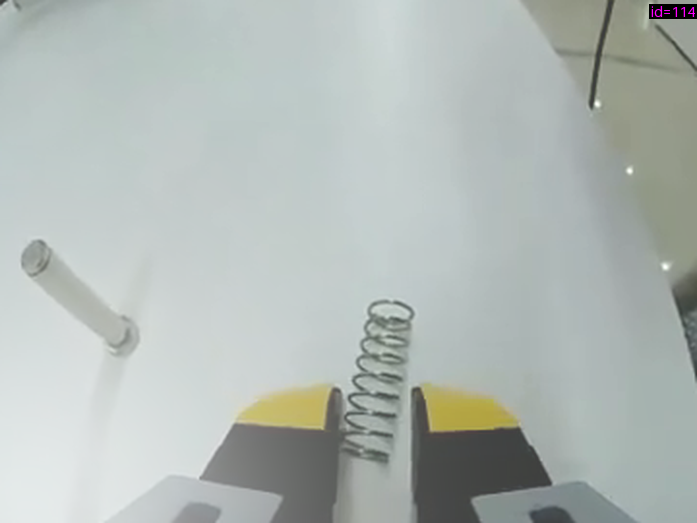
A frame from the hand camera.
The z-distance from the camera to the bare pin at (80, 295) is 0.116 m.
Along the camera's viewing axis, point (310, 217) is 0.171 m out.
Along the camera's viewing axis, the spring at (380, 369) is 0.134 m out.
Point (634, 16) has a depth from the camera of 1.944 m.
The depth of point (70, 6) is 0.428 m.
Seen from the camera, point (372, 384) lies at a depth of 0.131 m.
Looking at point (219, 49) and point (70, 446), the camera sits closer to point (70, 446).
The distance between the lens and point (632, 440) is 0.107 m.
